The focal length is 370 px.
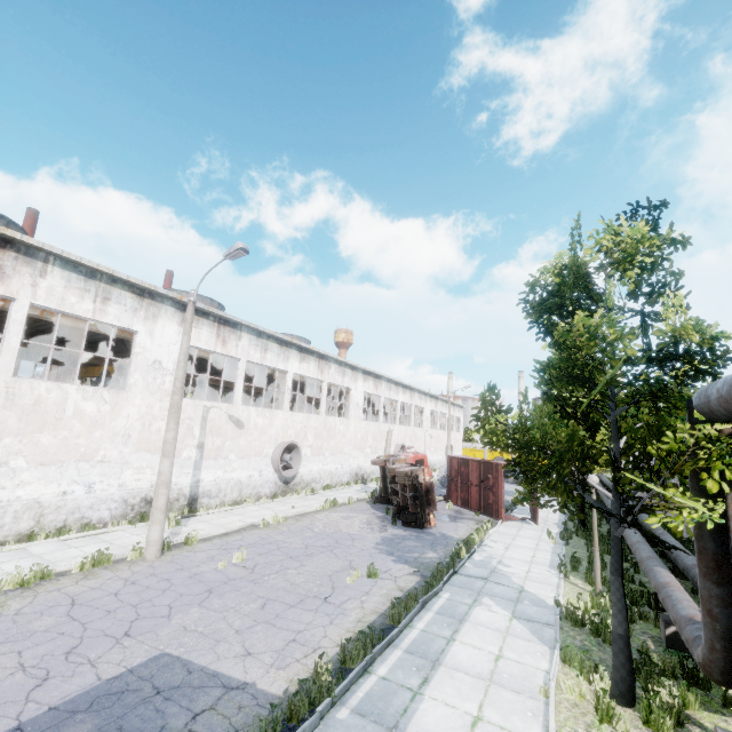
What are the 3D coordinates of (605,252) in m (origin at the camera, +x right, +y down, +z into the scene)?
(4.96, -2.36, 7.58)

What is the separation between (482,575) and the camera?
11.7 meters

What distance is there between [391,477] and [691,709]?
13.9 metres

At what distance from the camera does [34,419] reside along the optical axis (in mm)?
12633

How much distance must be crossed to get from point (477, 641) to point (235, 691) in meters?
5.03

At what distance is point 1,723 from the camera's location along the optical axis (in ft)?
16.8

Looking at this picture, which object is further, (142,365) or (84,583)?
(142,365)

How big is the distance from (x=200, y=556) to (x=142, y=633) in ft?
15.3

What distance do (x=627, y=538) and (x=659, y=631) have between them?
532cm

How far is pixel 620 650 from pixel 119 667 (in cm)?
879

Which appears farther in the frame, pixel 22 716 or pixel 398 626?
pixel 398 626

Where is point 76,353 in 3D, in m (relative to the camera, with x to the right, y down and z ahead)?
(-23.25, -0.96, 29.34)

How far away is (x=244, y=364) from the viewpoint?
20.9 metres

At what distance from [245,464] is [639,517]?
66.7ft

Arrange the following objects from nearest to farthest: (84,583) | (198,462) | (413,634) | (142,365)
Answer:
(413,634) < (84,583) < (142,365) < (198,462)

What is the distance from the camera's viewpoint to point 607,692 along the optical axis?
252 inches

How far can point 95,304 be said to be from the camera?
47.2ft

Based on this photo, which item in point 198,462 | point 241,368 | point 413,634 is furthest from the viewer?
point 241,368

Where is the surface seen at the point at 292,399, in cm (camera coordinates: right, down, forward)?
(-1048, 479, 5200)

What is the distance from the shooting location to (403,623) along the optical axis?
8258 millimetres

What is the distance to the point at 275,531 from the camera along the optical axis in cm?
1552

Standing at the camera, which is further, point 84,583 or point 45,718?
point 84,583

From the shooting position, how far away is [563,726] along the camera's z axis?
572 centimetres
